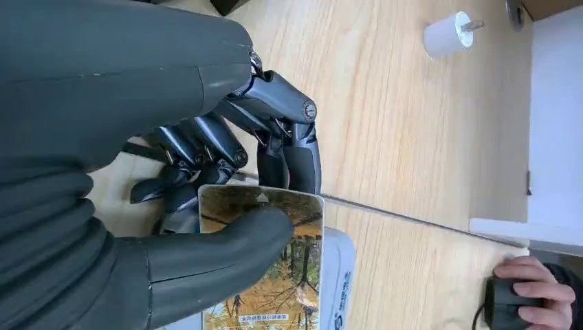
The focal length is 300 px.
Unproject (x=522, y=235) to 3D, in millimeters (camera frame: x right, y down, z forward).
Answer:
(225, 69, 290)

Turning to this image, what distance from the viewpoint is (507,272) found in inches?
14.05

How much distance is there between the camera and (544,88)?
459 millimetres

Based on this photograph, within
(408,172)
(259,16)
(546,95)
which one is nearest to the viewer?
(259,16)

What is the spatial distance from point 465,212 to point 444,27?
7.82 inches

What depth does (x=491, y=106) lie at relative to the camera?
385 millimetres

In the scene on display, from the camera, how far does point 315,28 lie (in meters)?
0.218

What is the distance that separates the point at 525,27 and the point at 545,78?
92 millimetres

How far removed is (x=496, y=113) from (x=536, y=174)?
140mm

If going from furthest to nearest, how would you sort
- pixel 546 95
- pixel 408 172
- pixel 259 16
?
pixel 546 95 → pixel 408 172 → pixel 259 16

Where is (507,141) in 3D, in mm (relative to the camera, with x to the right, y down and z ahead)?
(295, -35, 408)

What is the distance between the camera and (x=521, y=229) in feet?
0.956

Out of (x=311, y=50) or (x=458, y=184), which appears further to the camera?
(x=458, y=184)

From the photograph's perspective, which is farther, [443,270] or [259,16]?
[443,270]

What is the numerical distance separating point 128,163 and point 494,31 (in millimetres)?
482

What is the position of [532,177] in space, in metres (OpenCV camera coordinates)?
(0.364, 0.017, 0.448)

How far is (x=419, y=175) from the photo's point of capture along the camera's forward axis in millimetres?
285

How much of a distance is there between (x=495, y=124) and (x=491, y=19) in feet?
0.485

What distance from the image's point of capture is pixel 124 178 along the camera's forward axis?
0.493 feet

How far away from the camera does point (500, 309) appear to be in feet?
1.109

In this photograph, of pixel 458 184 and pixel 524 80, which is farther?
pixel 524 80

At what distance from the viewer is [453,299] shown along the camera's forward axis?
0.310m

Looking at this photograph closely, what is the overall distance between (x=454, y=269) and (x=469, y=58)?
251 millimetres
